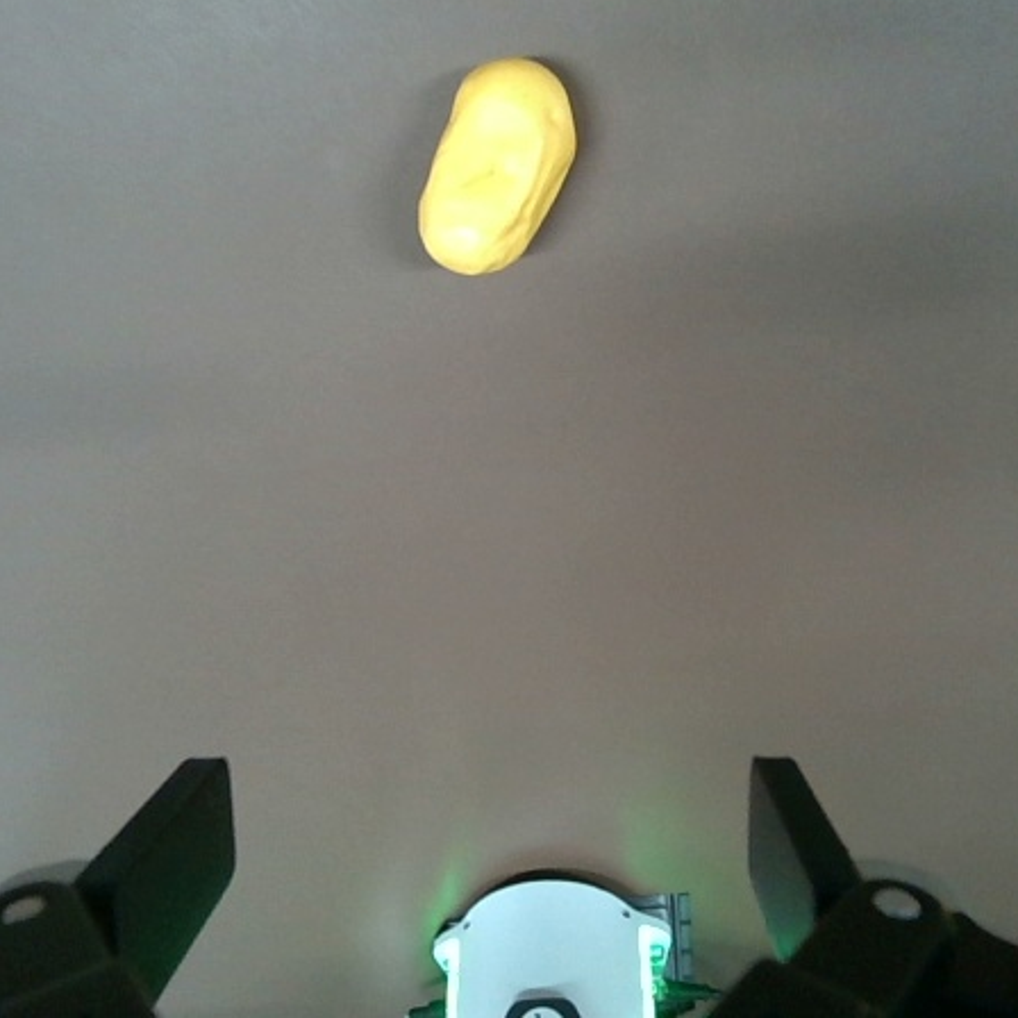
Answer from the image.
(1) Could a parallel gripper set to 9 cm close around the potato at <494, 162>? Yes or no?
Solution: Yes
